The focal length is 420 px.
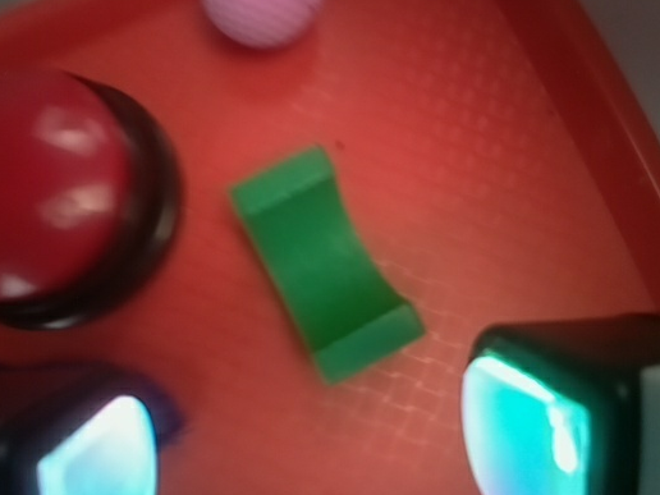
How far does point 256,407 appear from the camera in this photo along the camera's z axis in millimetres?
134

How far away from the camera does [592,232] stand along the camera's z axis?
0.151 metres

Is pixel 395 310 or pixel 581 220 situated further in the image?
pixel 581 220

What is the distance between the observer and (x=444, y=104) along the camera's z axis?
154mm

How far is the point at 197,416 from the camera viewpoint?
132 millimetres

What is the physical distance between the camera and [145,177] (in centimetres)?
12.1

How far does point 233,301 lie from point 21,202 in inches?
2.66

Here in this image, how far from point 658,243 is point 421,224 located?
0.272 feet

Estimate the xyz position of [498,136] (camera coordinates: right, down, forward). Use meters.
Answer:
(0.061, -0.041, 0.153)

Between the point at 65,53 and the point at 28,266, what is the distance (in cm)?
9.1

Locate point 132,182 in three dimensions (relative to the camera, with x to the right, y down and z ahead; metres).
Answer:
(-0.056, -0.019, 0.117)

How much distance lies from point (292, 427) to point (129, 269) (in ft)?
0.232

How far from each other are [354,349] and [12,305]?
0.316 feet

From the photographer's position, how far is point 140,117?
128 millimetres

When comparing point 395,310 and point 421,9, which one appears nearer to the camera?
point 395,310

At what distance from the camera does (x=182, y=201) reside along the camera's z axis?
14.0cm

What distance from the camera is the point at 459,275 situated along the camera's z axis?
0.145 m

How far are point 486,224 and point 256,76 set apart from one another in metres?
0.098

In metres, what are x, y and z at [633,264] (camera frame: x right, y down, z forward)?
(0.111, 0.006, 0.150)

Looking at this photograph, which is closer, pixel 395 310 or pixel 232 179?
pixel 395 310

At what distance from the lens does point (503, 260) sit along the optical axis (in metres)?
0.147
